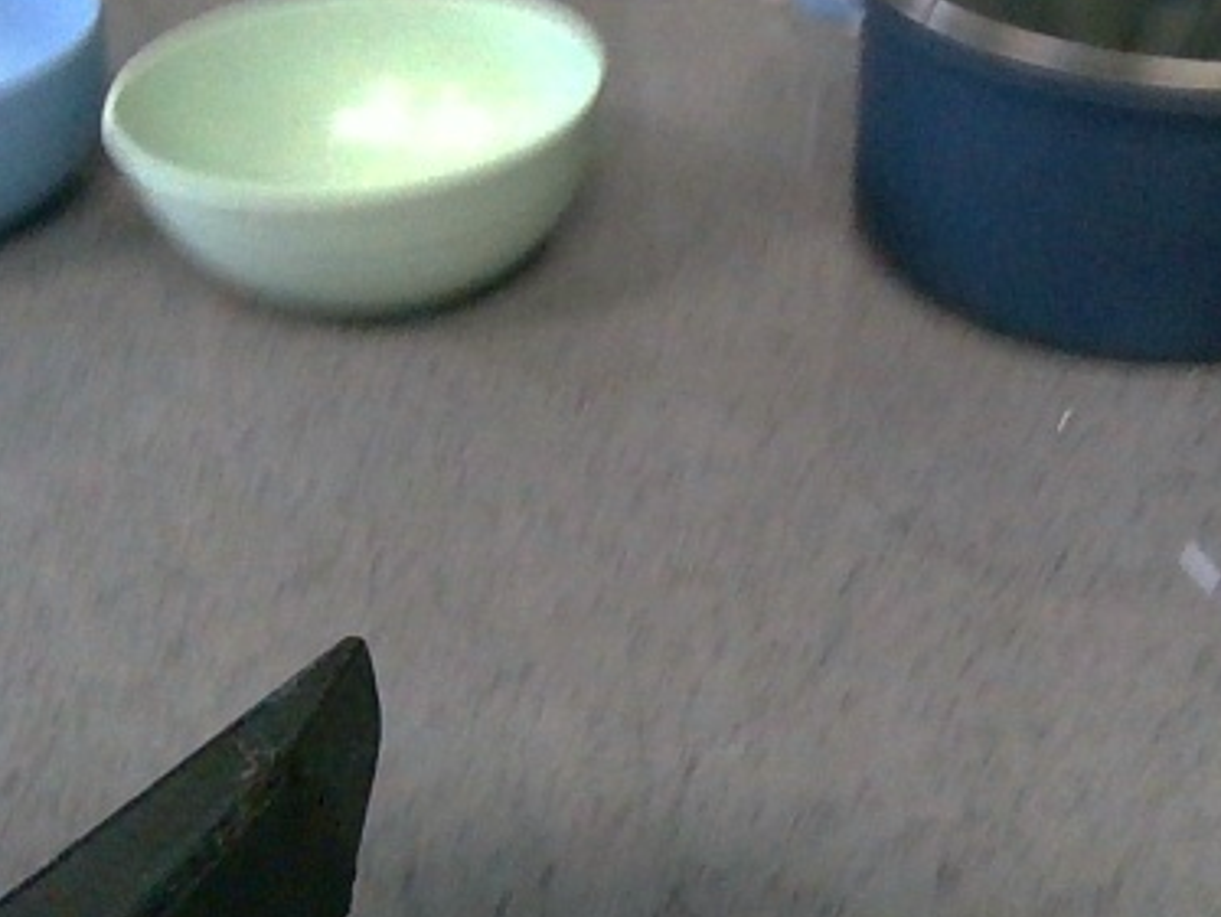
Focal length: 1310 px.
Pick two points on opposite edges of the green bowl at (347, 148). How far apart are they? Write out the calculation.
Real span ≈ 12.1 cm
Edge pixels: (109, 146), (586, 146)
Span in pixels = 586 - 109 = 477 px
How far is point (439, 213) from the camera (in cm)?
32.9
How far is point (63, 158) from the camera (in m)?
0.39
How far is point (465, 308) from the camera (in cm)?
37.2
